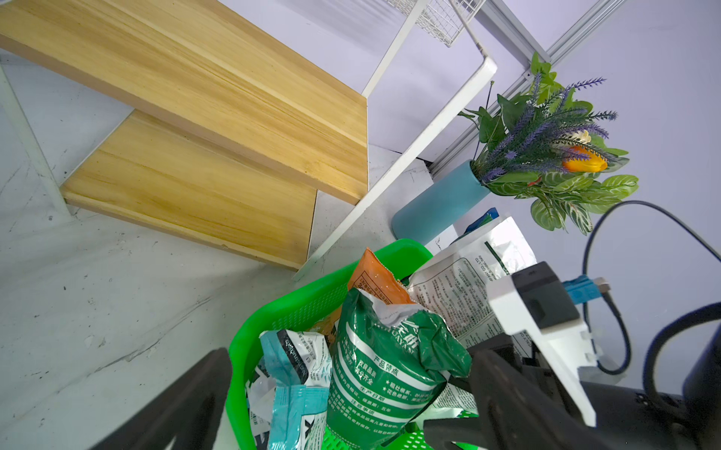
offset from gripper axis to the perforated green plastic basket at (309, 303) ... left: 5.7 centimetres / down: 13.8 centimetres
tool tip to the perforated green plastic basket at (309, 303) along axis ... 17.3 centimetres
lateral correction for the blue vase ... right
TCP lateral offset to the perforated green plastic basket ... left: 5.7 centimetres
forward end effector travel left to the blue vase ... 39.5 centimetres
